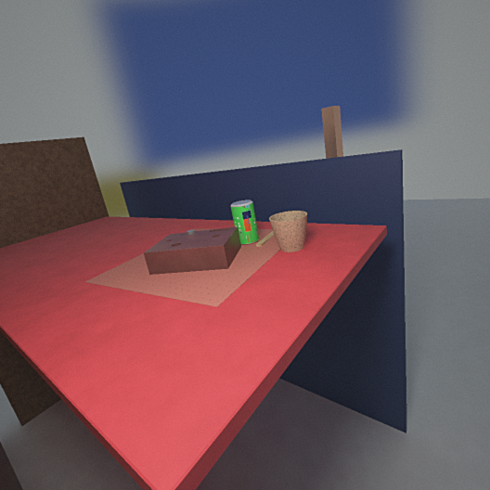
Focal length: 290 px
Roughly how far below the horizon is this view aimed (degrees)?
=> about 19 deg
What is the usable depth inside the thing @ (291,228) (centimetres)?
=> about 8 cm
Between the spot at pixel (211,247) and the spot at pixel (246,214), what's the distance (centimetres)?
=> about 17 cm
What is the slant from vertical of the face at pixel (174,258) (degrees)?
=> about 0 deg
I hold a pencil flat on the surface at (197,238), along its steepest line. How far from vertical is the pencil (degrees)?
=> about 90 deg
